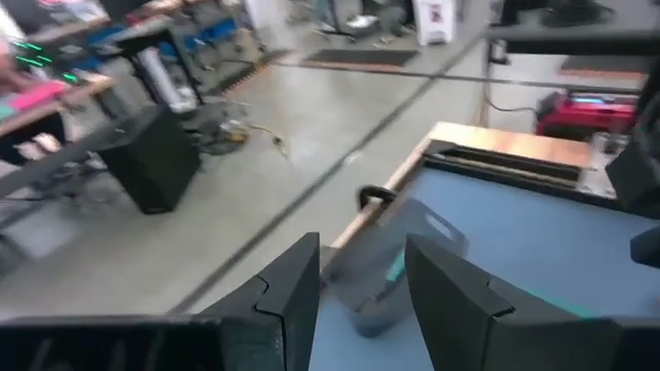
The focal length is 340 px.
1. What is the range offset of pixel (311,145) behind pixel (160,171)?
A. 38 cm B. 317 cm C. 77 cm D. 156 cm
A
2. For pixel (339,262) and pixel (202,111), which is farther from the camera?
A. pixel (339,262) B. pixel (202,111)
B
3. I need to know: is pixel (430,77) over 680 cm from the camera?
A. Yes B. No
B
4. Looking at this photo, what's the depth of pixel (298,199)?
A. 36 cm B. 117 cm C. 65 cm D. 211 cm
D
5. How far from the camera would you say pixel (517,68) is?
A. 277 cm B. 123 cm C. 185 cm
A
6. Pixel (339,262) from pixel (202,111), distance?
A. 180 cm B. 62 cm C. 308 cm D. 106 cm
C
